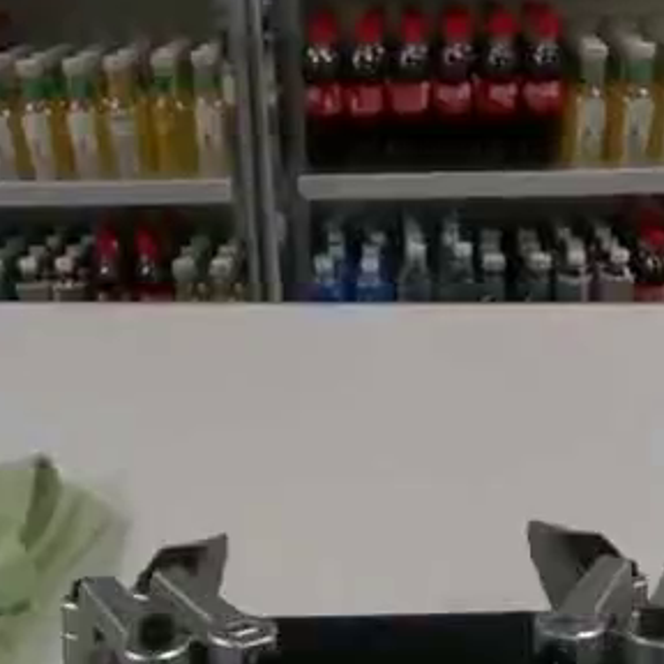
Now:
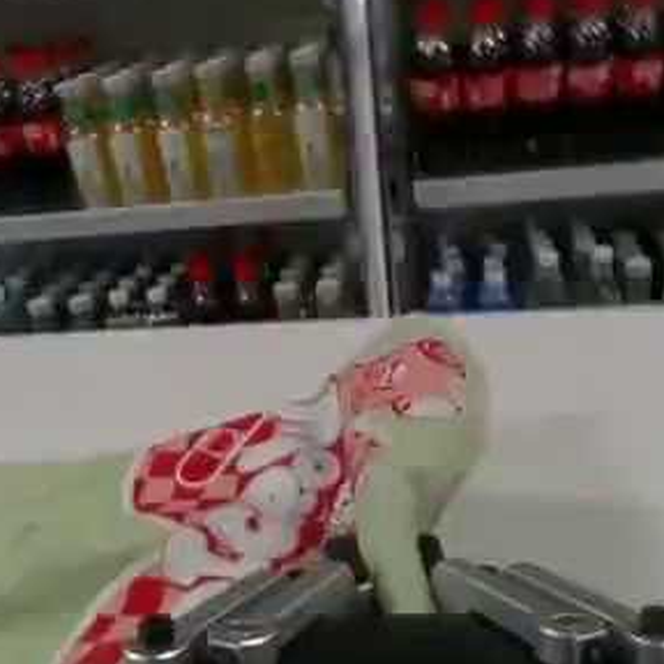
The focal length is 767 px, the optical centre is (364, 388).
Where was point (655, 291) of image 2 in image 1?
[510, 285]
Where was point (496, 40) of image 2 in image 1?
[375, 55]
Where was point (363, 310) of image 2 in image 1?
[247, 284]
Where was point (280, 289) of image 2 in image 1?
[178, 264]
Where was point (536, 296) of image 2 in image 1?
[405, 284]
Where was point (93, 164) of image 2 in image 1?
[5, 140]
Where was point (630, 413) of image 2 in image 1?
[362, 381]
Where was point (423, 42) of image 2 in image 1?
[312, 51]
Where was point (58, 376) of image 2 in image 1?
out of view
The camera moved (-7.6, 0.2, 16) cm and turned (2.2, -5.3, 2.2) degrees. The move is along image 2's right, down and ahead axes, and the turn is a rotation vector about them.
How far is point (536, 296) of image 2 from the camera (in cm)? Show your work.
In image 1: (405, 284)
Lens distortion: small
Corrected for the turn = (405, 284) rotated by (-2.2, 5.3, -2.2) degrees = (473, 310)
Parallax in x = 473 − 536 = -63 px
Pixels from centre = 473 − 364 = 109 px
Depth = (focal length × move right − pixels from centre × move ahead) / parallax = (767 × (-7.6) − 109 × 16) / (-63) = (-5829.2 − 1744) / (-63) = -7573.2 / (-63) = 120.2 cm
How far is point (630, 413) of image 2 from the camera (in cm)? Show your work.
In image 1: (362, 381)
Lens distortion: small
Corrected for the turn = (362, 381) rotated by (-2.2, 5.3, -2.2) degrees = (433, 409)
Parallax in x = 433 − 630 = -197 px
Pixels from centre = 433 − 364 = 69 px
Depth = (focal length × move right − pixels from centre × move ahead) / parallax = (767 × (-7.6) − 69 × 16) / (-197) = (-5829.2 − 1104) / (-197) = -6933.2 / (-197) = 35.2 cm
